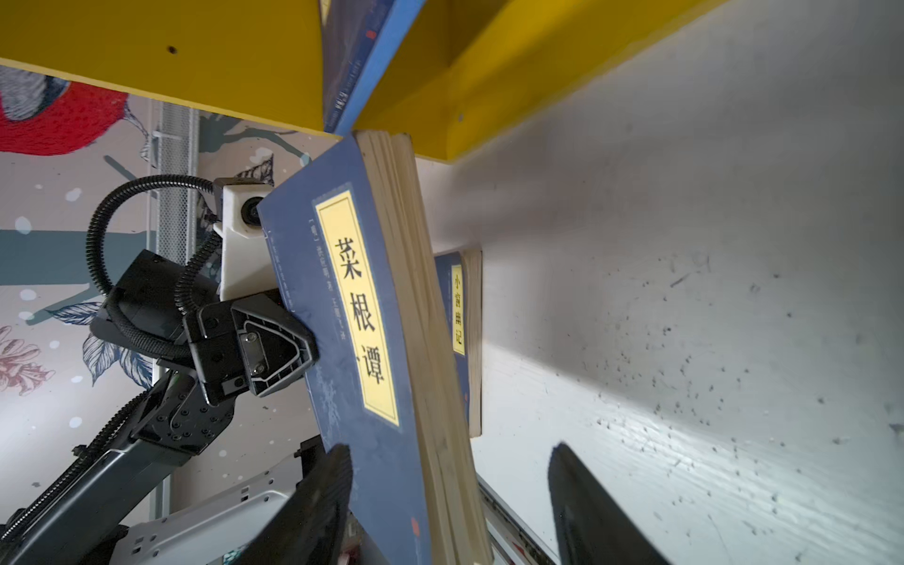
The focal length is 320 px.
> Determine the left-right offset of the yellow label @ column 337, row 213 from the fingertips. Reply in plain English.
To be in line with the yellow label @ column 337, row 213, the fingertips should slide 1.7 inches to the left.
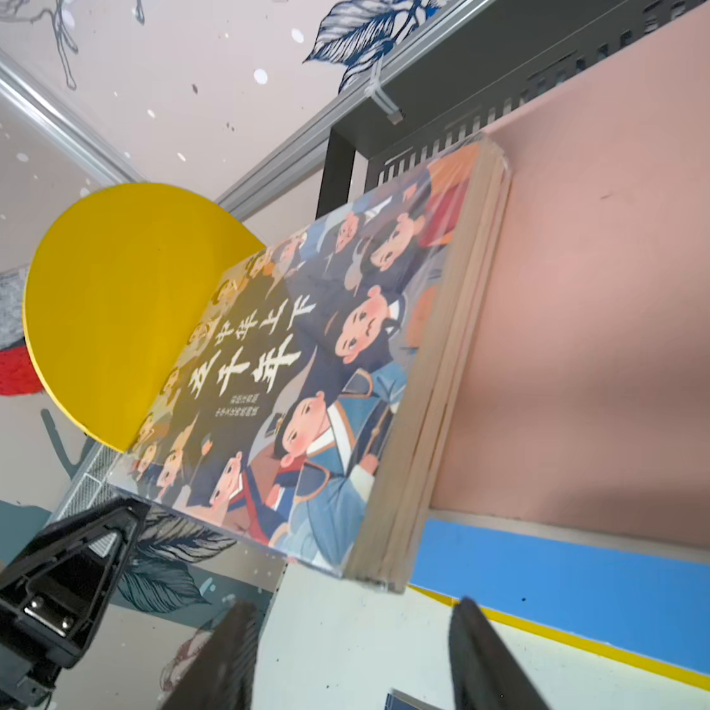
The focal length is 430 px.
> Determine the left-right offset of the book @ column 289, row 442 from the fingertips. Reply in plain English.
To be in line with the book @ column 289, row 442, the fingertips should slide 0.9 inches to the left.
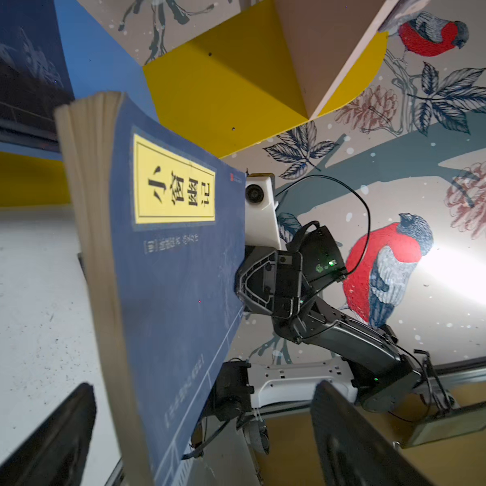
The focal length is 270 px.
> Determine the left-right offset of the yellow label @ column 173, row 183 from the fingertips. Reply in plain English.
To be in line with the yellow label @ column 173, row 183, the fingertips should slide 0.5 inches to the left.
